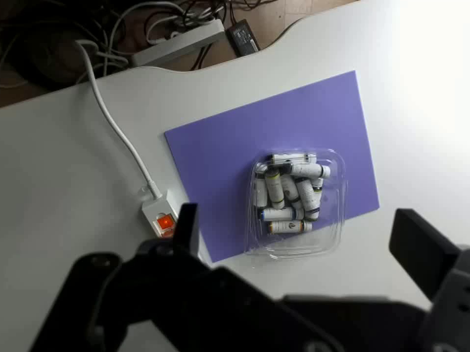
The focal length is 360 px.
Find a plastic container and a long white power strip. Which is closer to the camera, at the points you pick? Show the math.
Plastic container: at (272, 242), depth ~ 66.6 cm
Long white power strip: at (204, 34), depth ~ 112.1 cm
Depths: 66.6 < 112.1
Closer to the camera: plastic container
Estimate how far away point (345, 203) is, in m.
0.661
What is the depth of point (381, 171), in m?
0.650
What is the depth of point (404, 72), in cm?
59.8
